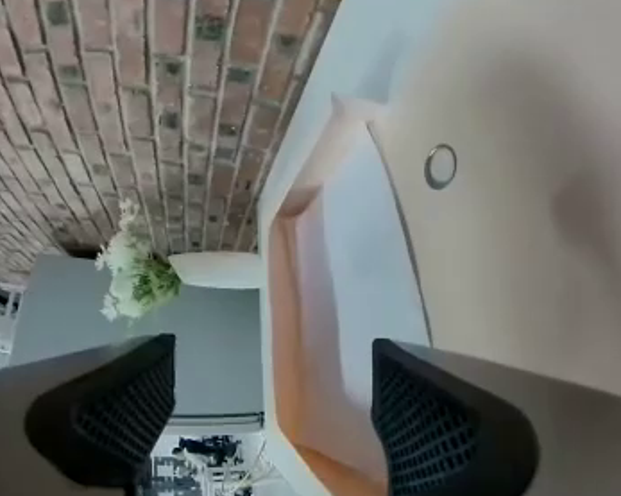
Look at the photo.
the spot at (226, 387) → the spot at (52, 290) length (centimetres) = 68
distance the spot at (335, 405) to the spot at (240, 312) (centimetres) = 72
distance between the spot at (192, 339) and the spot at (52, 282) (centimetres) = 54
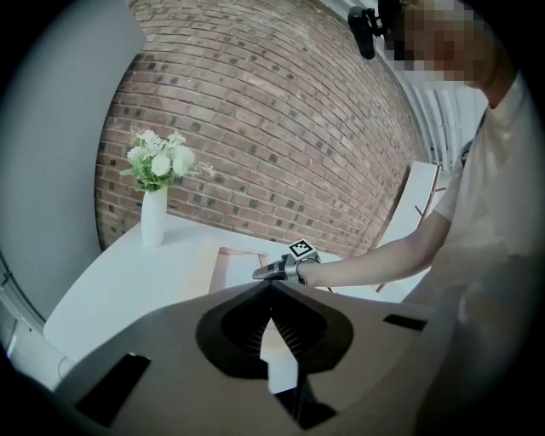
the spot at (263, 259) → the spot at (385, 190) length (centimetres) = 122
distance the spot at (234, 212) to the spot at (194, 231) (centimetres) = 21
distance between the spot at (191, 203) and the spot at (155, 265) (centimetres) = 34
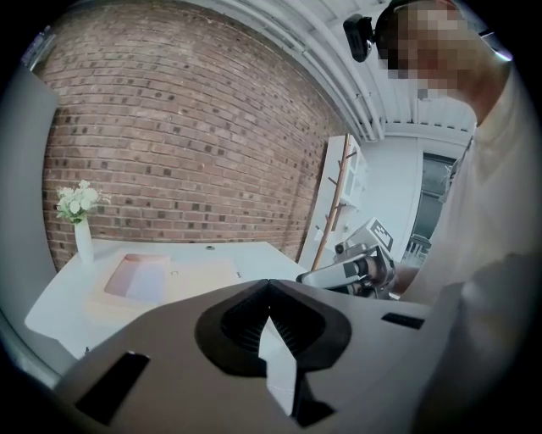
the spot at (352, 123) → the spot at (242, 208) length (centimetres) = 229
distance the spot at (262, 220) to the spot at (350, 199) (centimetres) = 104
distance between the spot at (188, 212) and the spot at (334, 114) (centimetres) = 200
